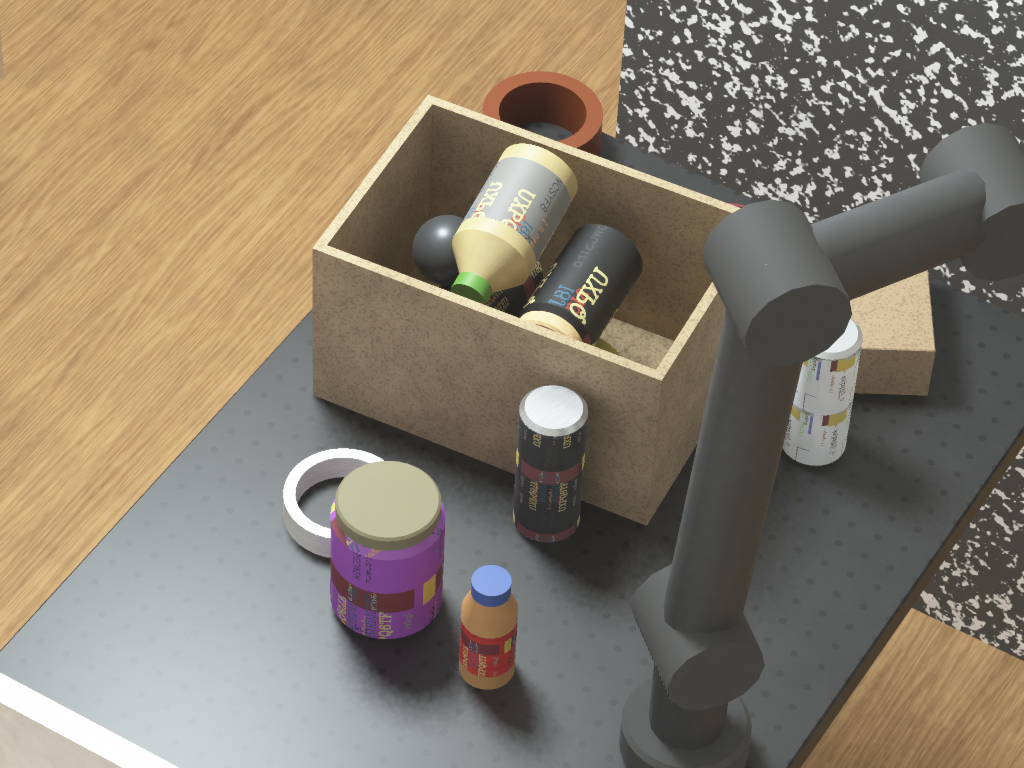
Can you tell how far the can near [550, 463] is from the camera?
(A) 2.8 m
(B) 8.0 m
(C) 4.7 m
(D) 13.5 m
(A) 2.8 m
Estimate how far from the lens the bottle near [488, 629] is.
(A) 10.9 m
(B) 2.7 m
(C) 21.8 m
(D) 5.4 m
(B) 2.7 m
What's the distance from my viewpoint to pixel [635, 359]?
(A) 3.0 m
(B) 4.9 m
(A) 3.0 m
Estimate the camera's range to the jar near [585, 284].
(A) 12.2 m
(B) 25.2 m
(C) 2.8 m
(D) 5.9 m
(C) 2.8 m
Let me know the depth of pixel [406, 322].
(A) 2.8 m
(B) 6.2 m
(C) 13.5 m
(A) 2.8 m
